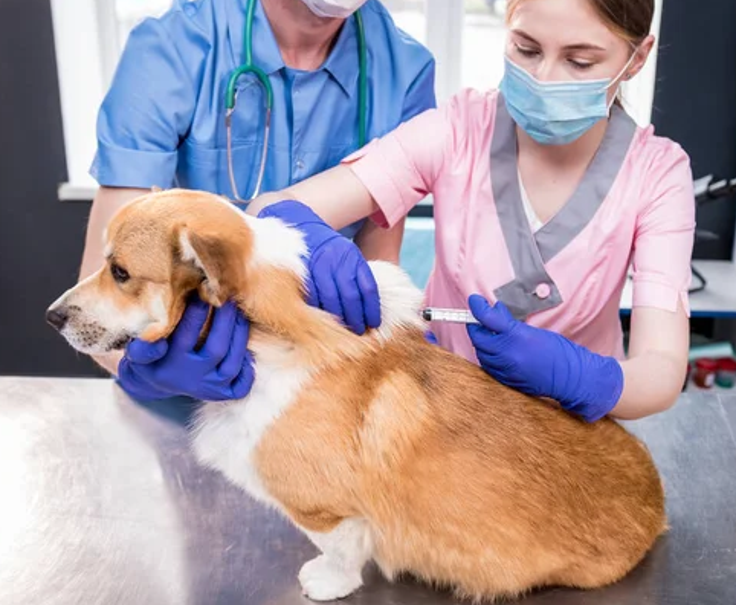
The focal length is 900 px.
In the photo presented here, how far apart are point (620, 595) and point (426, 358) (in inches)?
17.0

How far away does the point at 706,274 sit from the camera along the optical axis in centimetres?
331

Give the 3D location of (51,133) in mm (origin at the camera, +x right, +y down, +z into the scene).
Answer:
(-1242, -663, 3564)

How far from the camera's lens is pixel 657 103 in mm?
3434

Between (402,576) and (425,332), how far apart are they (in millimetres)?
362

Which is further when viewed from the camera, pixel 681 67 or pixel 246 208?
pixel 681 67

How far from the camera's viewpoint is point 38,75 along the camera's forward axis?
11.4ft

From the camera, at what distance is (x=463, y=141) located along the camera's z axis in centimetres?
162

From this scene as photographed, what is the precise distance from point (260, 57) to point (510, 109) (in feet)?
1.66

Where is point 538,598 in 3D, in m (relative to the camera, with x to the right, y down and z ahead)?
(0.24, 0.42, 1.28)

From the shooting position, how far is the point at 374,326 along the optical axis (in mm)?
1312

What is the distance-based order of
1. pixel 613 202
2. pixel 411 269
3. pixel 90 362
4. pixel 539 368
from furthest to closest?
pixel 90 362, pixel 411 269, pixel 613 202, pixel 539 368

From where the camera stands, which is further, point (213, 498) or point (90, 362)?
point (90, 362)

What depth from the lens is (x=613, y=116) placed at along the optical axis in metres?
1.57

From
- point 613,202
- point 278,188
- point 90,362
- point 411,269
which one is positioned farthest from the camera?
point 90,362

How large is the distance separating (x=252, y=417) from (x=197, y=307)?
0.17 m

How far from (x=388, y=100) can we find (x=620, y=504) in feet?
3.05

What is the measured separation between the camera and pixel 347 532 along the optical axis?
4.13ft

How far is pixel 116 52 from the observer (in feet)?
11.9

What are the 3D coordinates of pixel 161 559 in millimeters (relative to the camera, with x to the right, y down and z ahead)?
(-308, 383, 1368)

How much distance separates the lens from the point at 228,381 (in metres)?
1.23

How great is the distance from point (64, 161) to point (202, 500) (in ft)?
8.03
